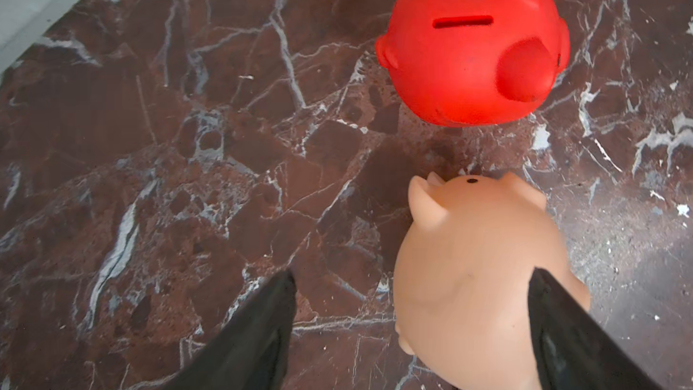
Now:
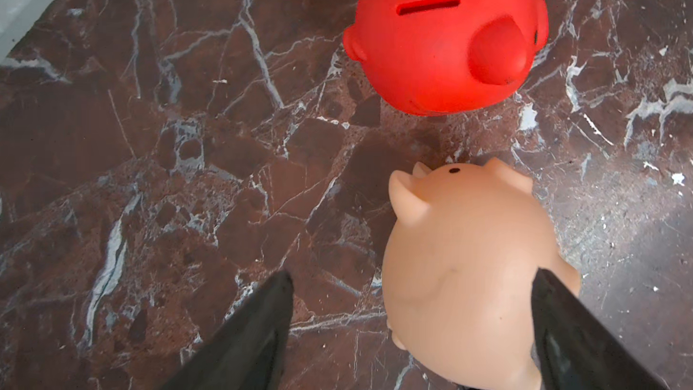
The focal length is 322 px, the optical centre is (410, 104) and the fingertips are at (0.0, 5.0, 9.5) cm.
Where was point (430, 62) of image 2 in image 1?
[460, 75]
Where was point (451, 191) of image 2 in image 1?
[469, 200]
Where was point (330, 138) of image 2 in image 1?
[348, 141]
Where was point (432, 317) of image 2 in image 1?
[446, 321]
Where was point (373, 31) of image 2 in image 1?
[407, 41]
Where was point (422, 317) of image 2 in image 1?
[435, 319]
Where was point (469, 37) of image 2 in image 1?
[500, 54]
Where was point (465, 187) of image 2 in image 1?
[482, 198]
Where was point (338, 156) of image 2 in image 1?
[354, 159]
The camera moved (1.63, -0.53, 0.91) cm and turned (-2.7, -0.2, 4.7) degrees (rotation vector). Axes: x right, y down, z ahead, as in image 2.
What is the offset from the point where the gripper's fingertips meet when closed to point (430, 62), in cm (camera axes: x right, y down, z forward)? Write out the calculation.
Same point in image 1: (460, 75)
Lens distortion: small
Without the rotation = (460, 75) rotated by (2.7, 0.2, -4.7) degrees = (458, 56)
Parallax in x = 458 - 430 = 28 px
Pixels from centre = 458 - 410 = 48 px
Depth = (focal length · move right - pixels from centre · move ahead) / parallax = (322 · 1.63 - 48 · 0.91) / 28 = (524.86 - 43.68) / 28 = 481.18 / 28 = 17.2 cm
Right of the camera = (x - centre x) · depth / focal length = (430 - 410) · 17.2 / 322 = 1.1 cm
Down from the camera = (y - centre y) · depth / focal length = (62 - 104) · 17.2 / 322 = -2.2 cm
From the fingertips = (right, down, depth) - fingertips = (1.1, -2.2, 17.2) - (0.0, 5.0, 9.5) = (1.1, -7.2, 7.7) cm
Between the fingers? no
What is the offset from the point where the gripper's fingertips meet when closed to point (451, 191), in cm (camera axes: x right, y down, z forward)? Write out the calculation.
Same point in image 1: (469, 200)
Lens distortion: small
Without the rotation = (469, 200) rotated by (2.7, 0.2, -4.7) degrees = (476, 179)
Parallax in x = 476 - 451 = 25 px
Pixels from centre = 476 - 410 = 66 px
Depth = (focal length · move right - pixels from centre · move ahead) / parallax = (322 · 1.63 - 66 · 0.91) / 25 = (524.86 - 60.06) / 25 = 464.8 / 25 = 18.6 cm
Right of the camera ≈ 2.4 cm
Down from the camera ≈ 4.7 cm
From the fingertips = (right, down, depth) - fingertips = (2.4, 4.7, 18.6) - (0.0, 5.0, 9.5) = (2.4, -0.3, 9.1) cm
Between the fingers? no
